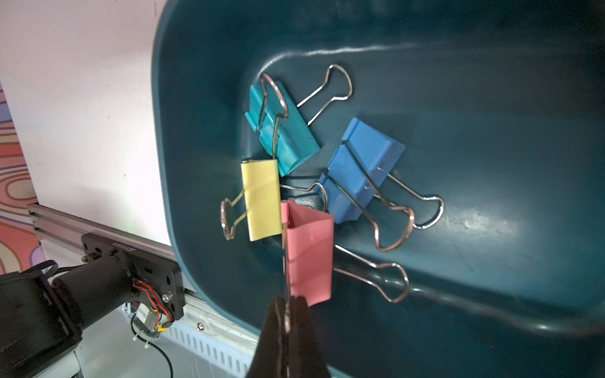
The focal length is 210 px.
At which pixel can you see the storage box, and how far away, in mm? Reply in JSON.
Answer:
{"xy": [458, 81], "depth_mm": 108}

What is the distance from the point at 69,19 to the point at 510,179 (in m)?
0.406

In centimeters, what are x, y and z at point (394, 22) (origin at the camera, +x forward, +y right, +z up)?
(10.1, 4.9, 7.4)

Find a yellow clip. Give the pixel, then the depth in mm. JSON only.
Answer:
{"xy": [261, 199], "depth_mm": 155}

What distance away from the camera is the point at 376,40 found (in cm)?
11.4

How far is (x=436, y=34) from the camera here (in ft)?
0.337

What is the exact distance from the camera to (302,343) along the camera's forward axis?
0.216ft

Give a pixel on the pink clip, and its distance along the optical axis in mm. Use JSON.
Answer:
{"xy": [309, 254], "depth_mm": 108}

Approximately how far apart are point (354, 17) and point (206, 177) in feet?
0.408

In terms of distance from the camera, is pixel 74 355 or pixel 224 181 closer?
pixel 224 181

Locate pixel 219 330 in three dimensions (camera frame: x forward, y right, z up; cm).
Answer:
(23.5, -8.2, -14.7)

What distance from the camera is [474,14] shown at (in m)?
0.091

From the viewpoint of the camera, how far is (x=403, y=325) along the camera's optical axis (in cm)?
11.9

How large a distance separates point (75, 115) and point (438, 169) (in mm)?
387

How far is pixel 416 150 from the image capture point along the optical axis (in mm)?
122

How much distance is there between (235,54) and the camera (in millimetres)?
131

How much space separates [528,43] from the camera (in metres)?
0.095

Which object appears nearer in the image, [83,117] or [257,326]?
[257,326]

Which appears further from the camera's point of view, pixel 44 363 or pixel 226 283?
pixel 44 363

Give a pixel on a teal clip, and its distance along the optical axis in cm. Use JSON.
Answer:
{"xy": [285, 131], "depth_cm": 13.9}

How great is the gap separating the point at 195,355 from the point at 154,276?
0.109 m

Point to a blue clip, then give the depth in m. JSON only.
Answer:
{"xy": [366, 164], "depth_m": 0.124}
